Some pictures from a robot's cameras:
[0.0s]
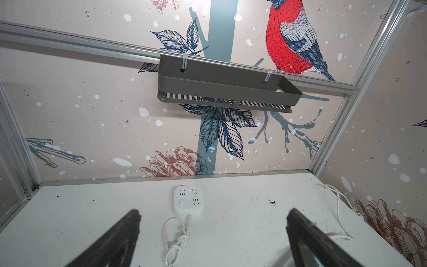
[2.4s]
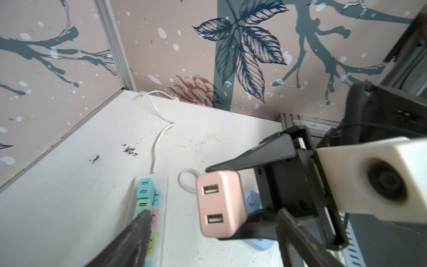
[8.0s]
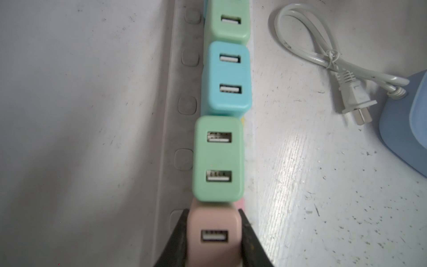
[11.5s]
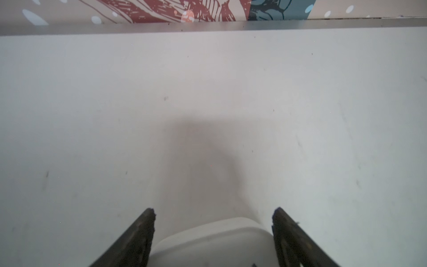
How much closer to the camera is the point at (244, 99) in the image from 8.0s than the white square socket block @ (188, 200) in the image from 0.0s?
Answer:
0.406m
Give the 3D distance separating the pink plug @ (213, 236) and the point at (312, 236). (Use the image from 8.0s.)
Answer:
0.132m
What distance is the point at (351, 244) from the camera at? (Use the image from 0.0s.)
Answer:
0.479m
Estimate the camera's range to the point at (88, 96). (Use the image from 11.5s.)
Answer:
0.139m
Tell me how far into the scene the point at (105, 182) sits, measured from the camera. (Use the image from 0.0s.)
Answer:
0.537m
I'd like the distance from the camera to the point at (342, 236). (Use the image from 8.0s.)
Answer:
0.147m
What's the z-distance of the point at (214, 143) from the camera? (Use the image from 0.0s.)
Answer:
0.633m
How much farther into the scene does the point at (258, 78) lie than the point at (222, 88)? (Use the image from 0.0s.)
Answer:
0.134m
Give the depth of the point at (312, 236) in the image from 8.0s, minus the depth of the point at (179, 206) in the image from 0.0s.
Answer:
-0.320m
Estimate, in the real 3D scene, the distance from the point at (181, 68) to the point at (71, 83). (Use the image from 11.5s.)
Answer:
0.105m
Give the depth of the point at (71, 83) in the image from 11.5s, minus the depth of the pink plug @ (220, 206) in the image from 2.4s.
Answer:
0.039m
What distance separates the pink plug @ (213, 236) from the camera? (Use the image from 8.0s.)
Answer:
0.069m
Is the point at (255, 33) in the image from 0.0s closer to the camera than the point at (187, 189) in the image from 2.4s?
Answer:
nope
